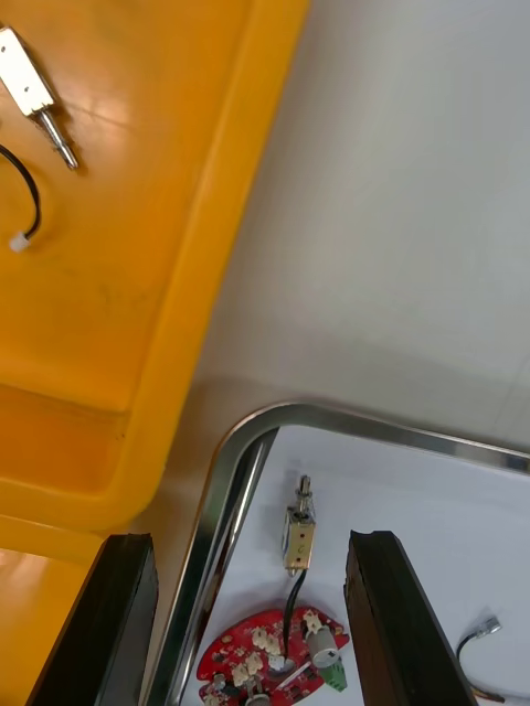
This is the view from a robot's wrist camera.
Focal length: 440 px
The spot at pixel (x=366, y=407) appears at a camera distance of 9.4 in.
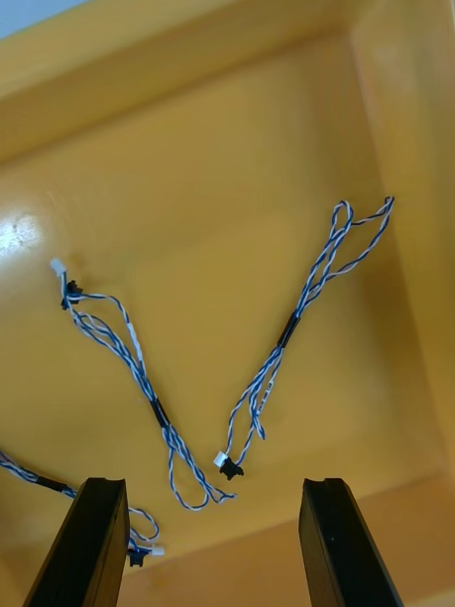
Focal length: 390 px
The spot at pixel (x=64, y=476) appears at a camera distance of 9.4 in.
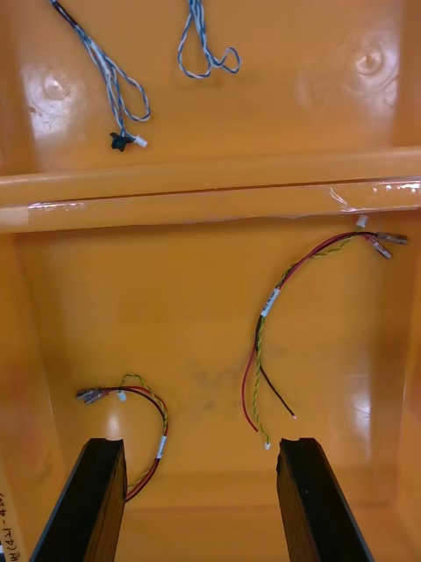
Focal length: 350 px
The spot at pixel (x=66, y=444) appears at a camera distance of 12.1 in.
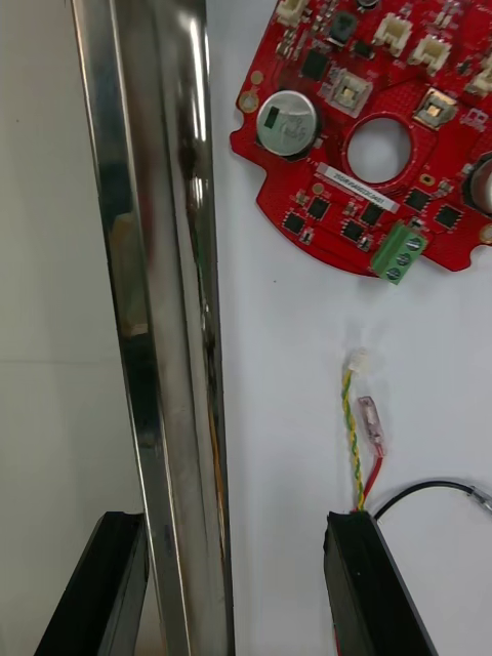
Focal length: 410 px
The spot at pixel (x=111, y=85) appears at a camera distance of 4.1 in.
